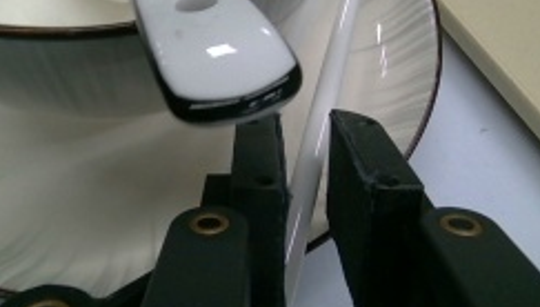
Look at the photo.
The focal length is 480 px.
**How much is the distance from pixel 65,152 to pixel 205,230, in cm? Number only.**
8.5

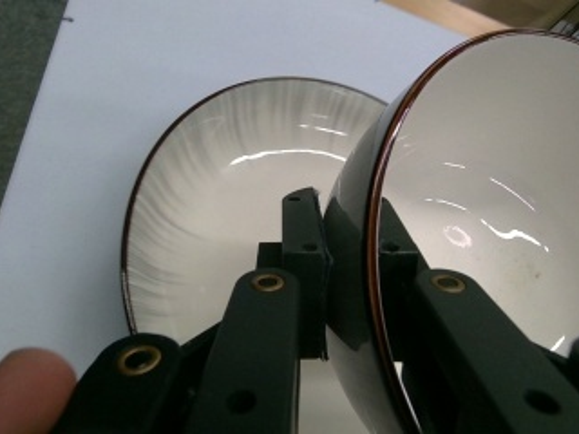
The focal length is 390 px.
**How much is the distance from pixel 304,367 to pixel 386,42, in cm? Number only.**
24.6

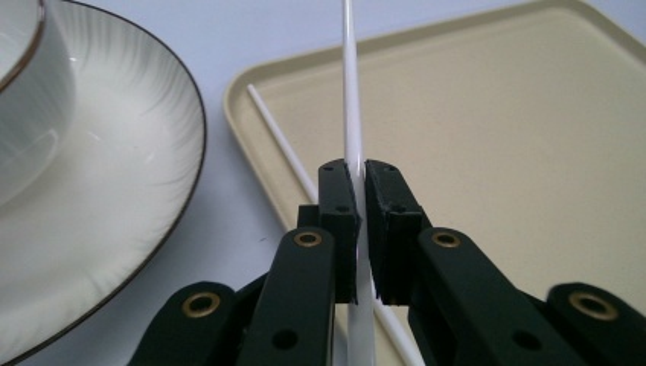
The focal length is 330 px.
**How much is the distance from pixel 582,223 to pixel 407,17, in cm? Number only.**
20.2

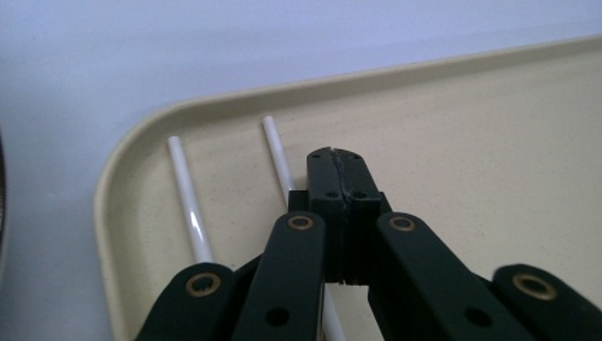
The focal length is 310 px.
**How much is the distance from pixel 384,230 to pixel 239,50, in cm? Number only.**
9.8

